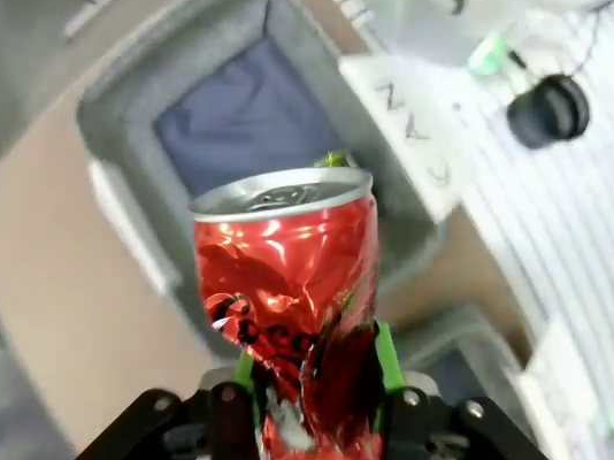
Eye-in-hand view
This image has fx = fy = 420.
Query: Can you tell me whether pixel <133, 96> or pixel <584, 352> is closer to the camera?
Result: Pixel <133, 96>
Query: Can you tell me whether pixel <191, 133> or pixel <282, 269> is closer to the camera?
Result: Pixel <282, 269>
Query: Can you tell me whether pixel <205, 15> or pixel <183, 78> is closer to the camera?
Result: Pixel <205, 15>
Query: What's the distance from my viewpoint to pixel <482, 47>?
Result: 44.3 centimetres
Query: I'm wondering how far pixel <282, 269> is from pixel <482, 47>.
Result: 46.6 centimetres
